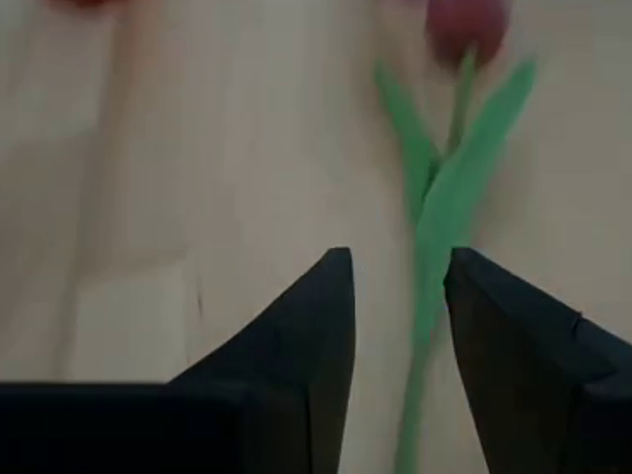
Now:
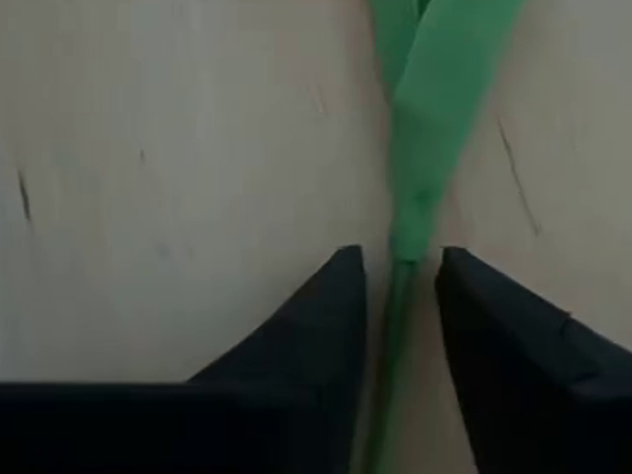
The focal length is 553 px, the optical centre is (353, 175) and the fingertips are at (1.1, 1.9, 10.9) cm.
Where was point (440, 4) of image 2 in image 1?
[444, 173]
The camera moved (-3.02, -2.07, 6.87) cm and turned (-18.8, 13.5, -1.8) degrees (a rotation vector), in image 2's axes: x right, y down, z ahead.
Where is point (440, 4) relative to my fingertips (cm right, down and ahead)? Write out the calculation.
Match in image 1: (444, 173)
Lens distortion: small
With the camera's turn undone = (444, 173) rotated by (18.8, -13.5, 1.8) degrees = (316, -14)
Parallax in x = 316 - 440 = -124 px
Pixels from centre = 316 - 353 = -37 px
Depth = (focal length * move right - pixels from centre * move ahead) / parallax = (553 * (-3.02) - (-37) * 6.87) / (-124) = (-1670.06 - (-254.19)) / (-124) = -1415.87 / (-124) = 11.4 cm
Right of the camera = (x - centre x) * depth / focal length = (440 - 353) * 11.4 / 553 = 1.8 cm
Down from the camera = (y - centre y) * depth / focal length = (4 - 175) * 11.4 / 553 = -3.5 cm
Offset = (right, down, depth) - fingertips = (1.8, -3.5, 11.4) - (1.1, 1.9, 10.9) = (0.7, -5.4, 0.5) cm
Between the fingers? no
